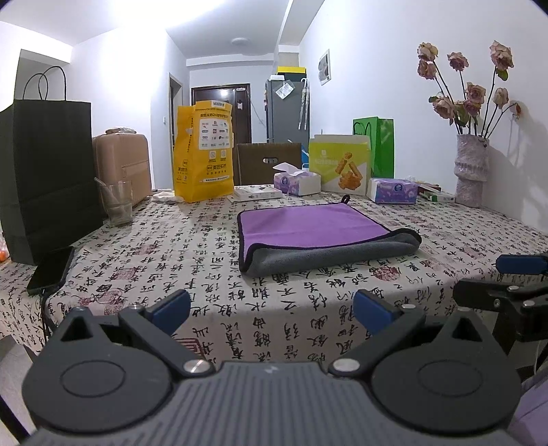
Is pixel 327,356 nearer to the camera than pixel 138,109, or the other way round? Tell me briefly.
=> Comparing pixel 138,109 with pixel 327,356, the nearer to the camera is pixel 327,356.
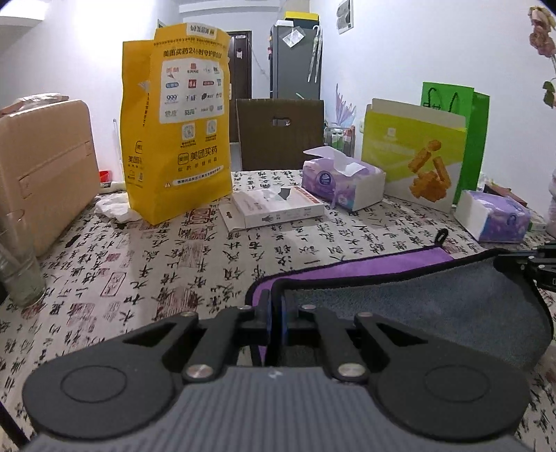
Is pixel 309,126 nearer to the camera than pixel 340,31, or the other way round? Tell me briefly.
=> Comparing pixel 340,31 with pixel 309,126, the nearer to the camera is pixel 309,126.
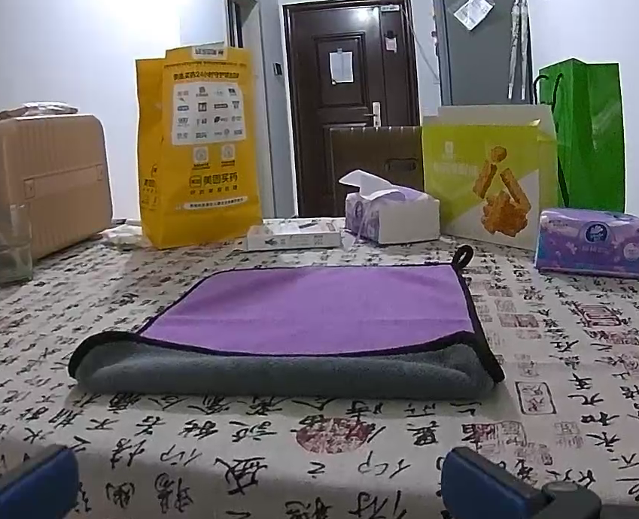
Is pixel 456,180 nearer to the camera than pixel 277,18, or the other way round? Tell me briefly.
=> Comparing pixel 277,18 with pixel 456,180, the nearer to the camera is pixel 456,180.
